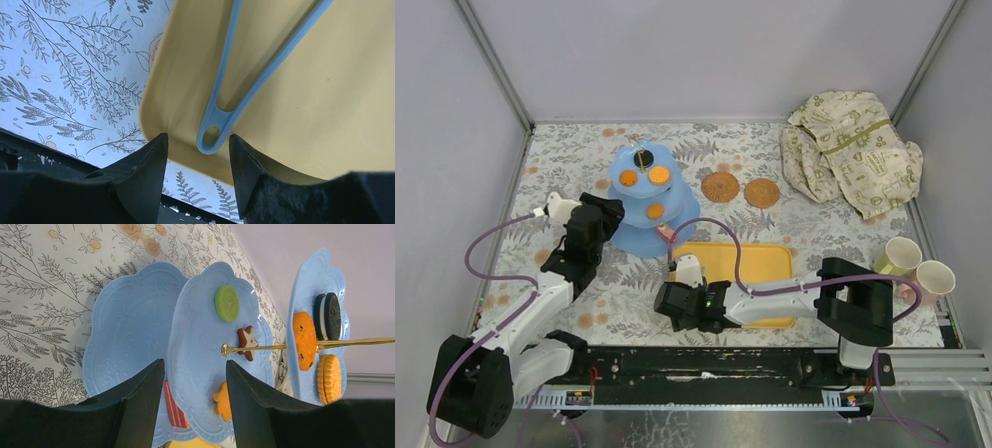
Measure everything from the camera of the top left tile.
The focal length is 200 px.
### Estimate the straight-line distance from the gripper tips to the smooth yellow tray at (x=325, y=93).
94 mm

